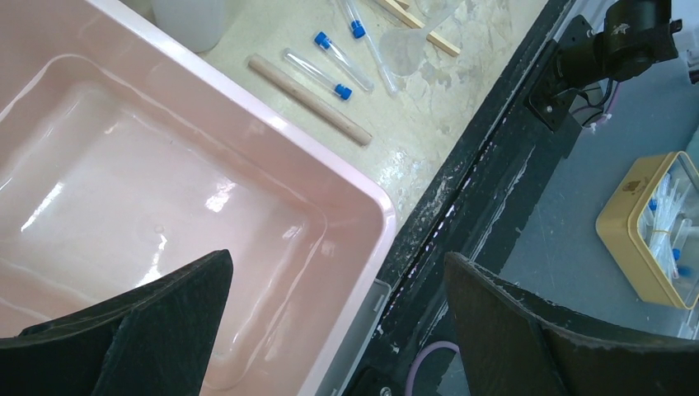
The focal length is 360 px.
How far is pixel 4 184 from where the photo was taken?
28.1 cm

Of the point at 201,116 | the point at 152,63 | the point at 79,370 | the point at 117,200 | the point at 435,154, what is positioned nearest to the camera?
the point at 79,370

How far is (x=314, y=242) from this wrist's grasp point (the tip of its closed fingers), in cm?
20.7

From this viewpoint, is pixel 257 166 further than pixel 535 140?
No

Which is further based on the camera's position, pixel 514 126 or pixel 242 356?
pixel 514 126

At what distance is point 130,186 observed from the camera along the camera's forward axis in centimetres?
31.6

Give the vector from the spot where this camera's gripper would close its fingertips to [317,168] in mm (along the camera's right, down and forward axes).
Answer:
(-19, -46, 105)

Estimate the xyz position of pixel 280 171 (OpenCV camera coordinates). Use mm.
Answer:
(-62, -24, 301)

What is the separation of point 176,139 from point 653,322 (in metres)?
0.765

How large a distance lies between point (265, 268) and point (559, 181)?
43.7cm

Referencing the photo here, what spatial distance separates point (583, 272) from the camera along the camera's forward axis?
1.745 feet

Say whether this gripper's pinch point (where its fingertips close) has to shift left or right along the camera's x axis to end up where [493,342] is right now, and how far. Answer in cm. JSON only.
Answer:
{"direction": "right", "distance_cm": 4.5}

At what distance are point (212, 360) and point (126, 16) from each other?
29.0 centimetres

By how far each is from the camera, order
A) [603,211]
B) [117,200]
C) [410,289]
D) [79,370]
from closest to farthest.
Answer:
[79,370], [117,200], [410,289], [603,211]

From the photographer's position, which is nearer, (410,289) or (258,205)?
(258,205)

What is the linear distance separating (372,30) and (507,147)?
0.787 feet

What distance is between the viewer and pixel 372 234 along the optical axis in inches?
10.27

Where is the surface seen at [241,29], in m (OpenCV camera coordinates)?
(-0.116, -0.176, 0.365)

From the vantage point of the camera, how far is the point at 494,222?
47.1 centimetres

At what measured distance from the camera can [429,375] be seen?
16.52 inches

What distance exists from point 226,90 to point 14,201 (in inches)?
8.58

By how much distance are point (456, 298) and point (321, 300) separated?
161 mm

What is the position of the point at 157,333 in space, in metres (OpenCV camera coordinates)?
(-0.051, 0.035, 0.091)

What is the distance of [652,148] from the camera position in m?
0.619

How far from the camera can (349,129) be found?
15.55 inches

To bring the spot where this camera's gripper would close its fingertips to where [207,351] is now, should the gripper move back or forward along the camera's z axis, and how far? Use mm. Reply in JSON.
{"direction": "back", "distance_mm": 26}

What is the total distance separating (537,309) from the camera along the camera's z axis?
0.084 metres
